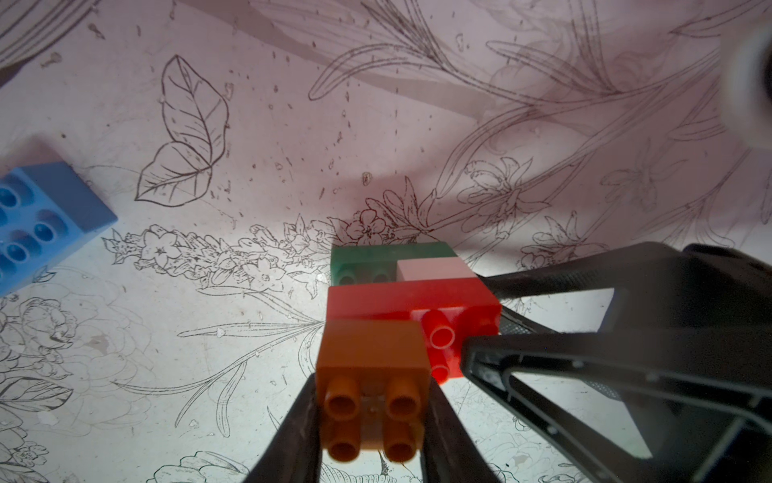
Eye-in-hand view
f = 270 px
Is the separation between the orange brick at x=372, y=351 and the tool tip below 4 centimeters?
Yes
